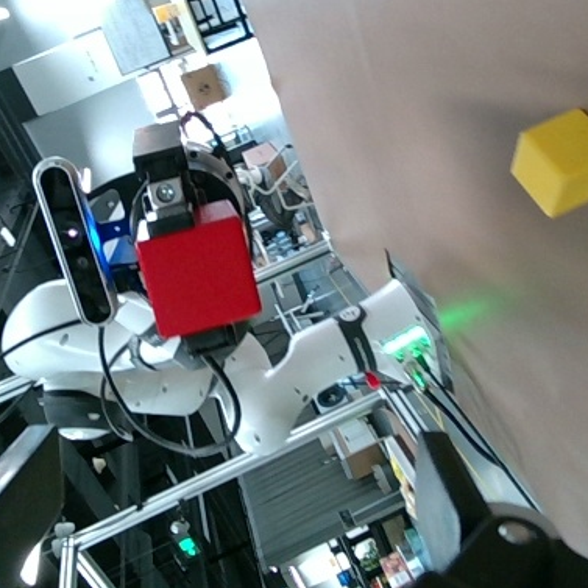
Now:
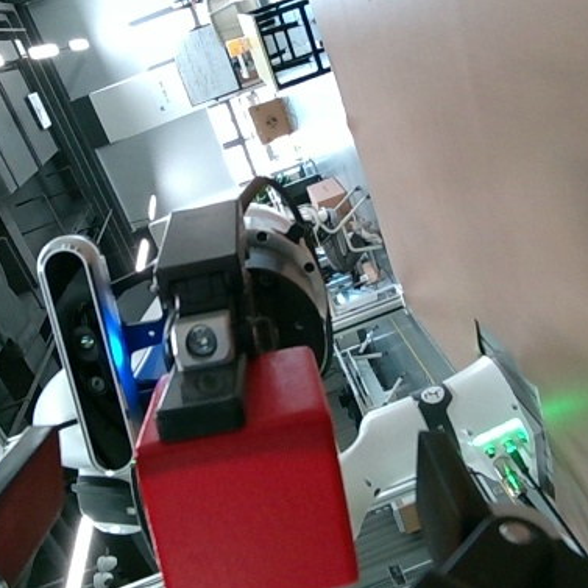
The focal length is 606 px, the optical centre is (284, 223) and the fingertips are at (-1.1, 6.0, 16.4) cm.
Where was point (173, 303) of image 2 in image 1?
[145, 176]
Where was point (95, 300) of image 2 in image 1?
[78, 201]
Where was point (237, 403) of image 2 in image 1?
[190, 217]
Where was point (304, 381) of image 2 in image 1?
[226, 210]
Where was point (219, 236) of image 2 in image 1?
[169, 137]
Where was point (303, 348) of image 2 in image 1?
[224, 201]
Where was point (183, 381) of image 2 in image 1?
[157, 212]
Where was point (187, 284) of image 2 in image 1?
[153, 164]
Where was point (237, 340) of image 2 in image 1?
[186, 194]
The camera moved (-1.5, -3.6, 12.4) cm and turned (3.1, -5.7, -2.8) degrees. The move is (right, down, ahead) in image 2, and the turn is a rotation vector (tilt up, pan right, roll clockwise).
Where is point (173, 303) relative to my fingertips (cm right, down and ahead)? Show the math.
Match in image 1: (145, 176)
Lens distortion: small
Without the rotation = (145, 176) rotated by (-3.1, 5.7, 2.8) degrees = (209, 204)
Disparity in y = 204 − 303 = -99 px
Pixels from centre = 204 − 223 = -19 px
Depth = (focal length × move down − pixels from centre × move ahead) / disparity = (606 × (-3.6) − (-19) × 12.4) / (-99) = (-2181.6 − (-235.6)) / (-99) = -1946 / (-99) = 19.7 cm
Right of the camera = (x − centre x) × depth / focal length = (173 − 284) × 19.7 / 606 = -3.6 cm
Down from the camera = (y − centre y) × depth / focal length = (303 − 223) × 19.7 / 606 = 2.6 cm
From the fingertips = (right, down, depth) − fingertips = (-3.6, 2.6, 19.7) − (-1.1, 6.0, 16.4) = (-2.5, -3.4, 3.3) cm
Would closing now pinch that exact spot? no
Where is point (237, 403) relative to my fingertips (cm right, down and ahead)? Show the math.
Match in image 1: (190, 217)
Lens distortion: small
Without the rotation = (190, 217) rotated by (-3.1, 5.7, 2.8) degrees = (251, 247)
Disparity in y = 247 − 403 = -156 px
Pixels from centre = 247 − 223 = 24 px
Depth = (focal length × move down − pixels from centre × move ahead) / disparity = (606 × (-3.6) − 24 × 12.4) / (-156) = (-2181.6 − 297.6) / (-156) = -2479.2 / (-156) = 15.9 cm
Right of the camera = (x − centre x) × depth / focal length = (237 − 284) × 15.9 / 606 = -1.2 cm
Down from the camera = (y − centre y) × depth / focal length = (403 − 223) × 15.9 / 606 = 4.7 cm
From the fingertips = (right, down, depth) − fingertips = (-1.2, 4.7, 15.9) − (-1.1, 6.0, 16.4) = (-0.1, -1.3, -0.5) cm
Would closing now pinch that exact spot? maybe
